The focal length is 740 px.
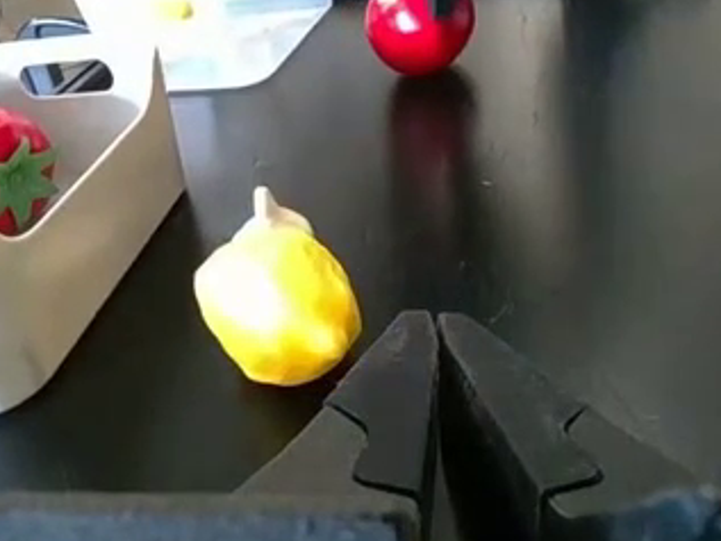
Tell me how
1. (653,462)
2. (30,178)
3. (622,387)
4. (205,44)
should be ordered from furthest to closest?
1. (205,44)
2. (30,178)
3. (622,387)
4. (653,462)

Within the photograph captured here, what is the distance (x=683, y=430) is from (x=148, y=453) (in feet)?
0.558

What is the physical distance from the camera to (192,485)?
0.778 ft

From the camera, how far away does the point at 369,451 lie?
0.215ft

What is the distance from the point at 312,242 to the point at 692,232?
153mm

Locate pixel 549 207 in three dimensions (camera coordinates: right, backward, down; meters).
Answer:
(0.083, -0.323, -0.028)

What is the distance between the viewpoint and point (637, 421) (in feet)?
0.741

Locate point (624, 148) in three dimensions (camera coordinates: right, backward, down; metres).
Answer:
(0.128, -0.352, -0.059)

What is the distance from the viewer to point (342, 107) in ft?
1.455

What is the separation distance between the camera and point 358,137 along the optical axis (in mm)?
409

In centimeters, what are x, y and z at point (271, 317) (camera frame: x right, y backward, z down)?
(-2.9, -24.2, 1.5)

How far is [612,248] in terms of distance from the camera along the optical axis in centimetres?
29.4

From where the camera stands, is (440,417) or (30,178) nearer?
(440,417)

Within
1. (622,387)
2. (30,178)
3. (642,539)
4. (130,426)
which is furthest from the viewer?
(30,178)

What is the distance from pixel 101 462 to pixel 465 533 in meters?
0.194

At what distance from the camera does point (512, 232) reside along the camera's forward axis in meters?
0.314

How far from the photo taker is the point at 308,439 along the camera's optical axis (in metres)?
0.068

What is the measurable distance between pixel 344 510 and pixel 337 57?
1.646ft

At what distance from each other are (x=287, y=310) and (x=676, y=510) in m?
0.204

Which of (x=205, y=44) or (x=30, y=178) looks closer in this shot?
(x=30, y=178)

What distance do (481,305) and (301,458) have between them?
0.221 metres

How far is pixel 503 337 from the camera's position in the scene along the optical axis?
0.868 feet

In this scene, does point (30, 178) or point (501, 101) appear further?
point (501, 101)
